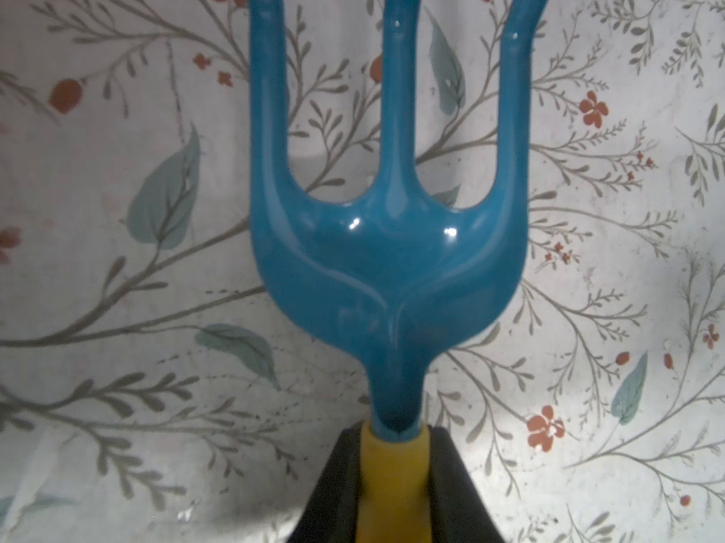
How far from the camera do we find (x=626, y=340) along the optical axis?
0.425 feet

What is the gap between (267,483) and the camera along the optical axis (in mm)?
98

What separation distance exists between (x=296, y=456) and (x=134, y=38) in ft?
0.395

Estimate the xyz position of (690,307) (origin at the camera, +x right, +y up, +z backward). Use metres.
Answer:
(0.165, -0.017, -0.139)

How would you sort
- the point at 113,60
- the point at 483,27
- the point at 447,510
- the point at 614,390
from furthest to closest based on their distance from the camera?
the point at 614,390, the point at 483,27, the point at 113,60, the point at 447,510

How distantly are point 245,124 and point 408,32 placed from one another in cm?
6.1

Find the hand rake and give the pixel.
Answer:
(389, 263)

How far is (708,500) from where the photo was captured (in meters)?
0.148

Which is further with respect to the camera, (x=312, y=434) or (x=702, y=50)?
(x=702, y=50)

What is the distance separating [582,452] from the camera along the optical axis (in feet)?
0.415

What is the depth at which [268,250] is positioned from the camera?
0.094m

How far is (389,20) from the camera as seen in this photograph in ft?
0.328

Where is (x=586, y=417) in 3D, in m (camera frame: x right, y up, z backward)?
(0.099, -0.061, -0.126)

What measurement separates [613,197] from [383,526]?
0.146 metres

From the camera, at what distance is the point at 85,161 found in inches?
3.35

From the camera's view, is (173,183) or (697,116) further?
(697,116)

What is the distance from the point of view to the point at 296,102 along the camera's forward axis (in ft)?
0.312

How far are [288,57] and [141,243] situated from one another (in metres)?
0.065
